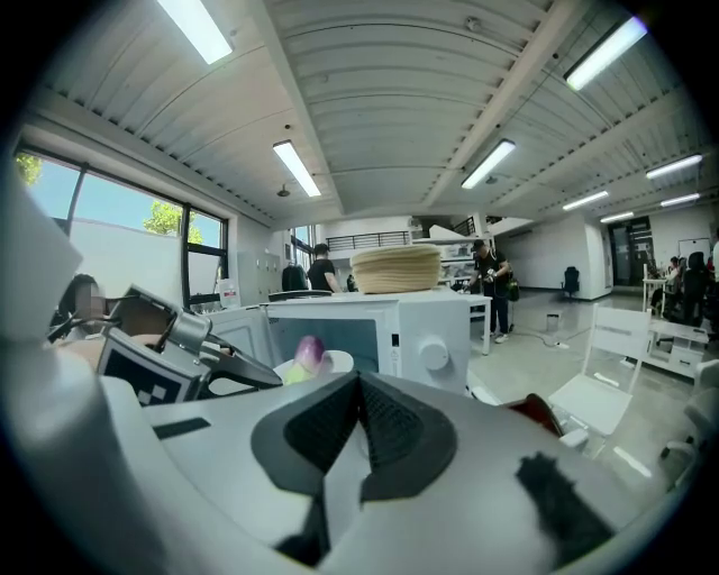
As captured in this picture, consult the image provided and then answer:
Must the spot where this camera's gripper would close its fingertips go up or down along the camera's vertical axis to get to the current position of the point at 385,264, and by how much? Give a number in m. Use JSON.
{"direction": "up", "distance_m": 0.100}

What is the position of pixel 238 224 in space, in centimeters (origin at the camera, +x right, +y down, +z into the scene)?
(-233.1, -121.1, 268.8)

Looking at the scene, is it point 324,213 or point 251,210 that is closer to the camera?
point 251,210

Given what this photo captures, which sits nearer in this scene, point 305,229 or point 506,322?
point 506,322

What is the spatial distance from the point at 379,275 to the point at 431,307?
0.157 m

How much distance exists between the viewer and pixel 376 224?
4.068 metres

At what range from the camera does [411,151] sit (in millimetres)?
1932

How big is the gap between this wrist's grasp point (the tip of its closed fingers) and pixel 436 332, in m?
0.146

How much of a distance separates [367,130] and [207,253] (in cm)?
309.4

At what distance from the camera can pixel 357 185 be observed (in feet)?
9.061

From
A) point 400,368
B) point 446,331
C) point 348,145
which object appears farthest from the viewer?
point 348,145

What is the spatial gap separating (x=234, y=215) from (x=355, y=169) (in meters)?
2.348

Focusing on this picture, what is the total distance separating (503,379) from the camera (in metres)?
1.288

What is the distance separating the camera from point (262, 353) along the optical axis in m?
0.359

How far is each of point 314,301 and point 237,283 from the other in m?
2.971

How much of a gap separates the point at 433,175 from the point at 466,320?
3223 mm

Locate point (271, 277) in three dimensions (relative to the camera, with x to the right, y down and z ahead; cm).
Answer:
(-184.8, -20.2, 321.8)

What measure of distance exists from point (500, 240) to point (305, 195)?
17.159ft

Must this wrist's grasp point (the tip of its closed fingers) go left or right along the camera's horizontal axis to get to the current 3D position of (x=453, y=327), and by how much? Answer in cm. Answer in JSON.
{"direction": "right", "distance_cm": 12.5}

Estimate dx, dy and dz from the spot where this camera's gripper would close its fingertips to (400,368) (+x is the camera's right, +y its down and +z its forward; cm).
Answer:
(6.4, 6.6, 12.5)

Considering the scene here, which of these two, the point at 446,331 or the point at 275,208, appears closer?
the point at 446,331

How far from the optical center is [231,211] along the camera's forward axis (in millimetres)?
2509

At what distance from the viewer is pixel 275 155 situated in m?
1.776

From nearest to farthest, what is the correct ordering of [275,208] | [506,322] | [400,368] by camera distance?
[400,368]
[506,322]
[275,208]

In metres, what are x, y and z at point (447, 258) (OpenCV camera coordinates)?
(1.740, -0.588, 3.195)

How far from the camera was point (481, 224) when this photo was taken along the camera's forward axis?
10.713 ft

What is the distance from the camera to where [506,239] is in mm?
3766
